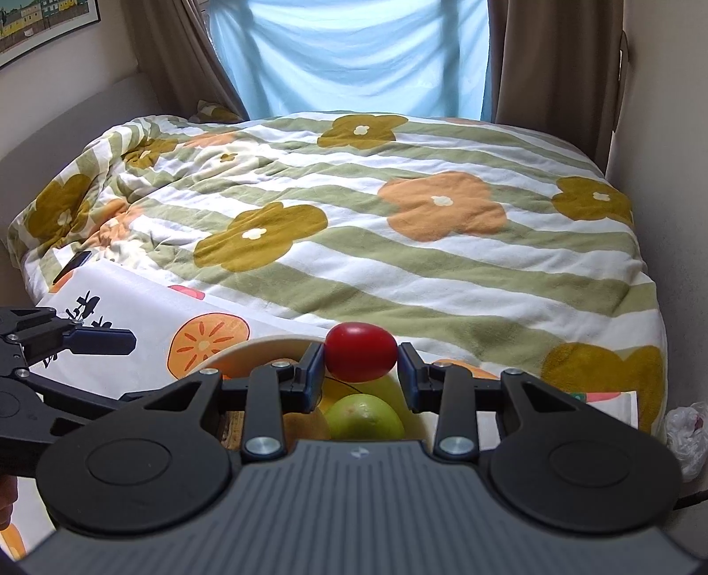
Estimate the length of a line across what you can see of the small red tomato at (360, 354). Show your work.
Real span ≈ 2.6 cm
Endpoints: (360, 322), (360, 382)
Apparent span = 382 − 322 = 60 px
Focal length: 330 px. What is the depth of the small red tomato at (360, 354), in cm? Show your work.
Distance = focal length × real span / apparent span = 330 × 2.6 / 60 = 14.3 cm
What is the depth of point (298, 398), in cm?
9.4
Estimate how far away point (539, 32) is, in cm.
77.5
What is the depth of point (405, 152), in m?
0.882
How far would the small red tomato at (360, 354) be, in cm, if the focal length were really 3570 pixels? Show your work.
Distance = focal length × real span / apparent span = 3570 × 2.6 / 60 = 154.7 cm
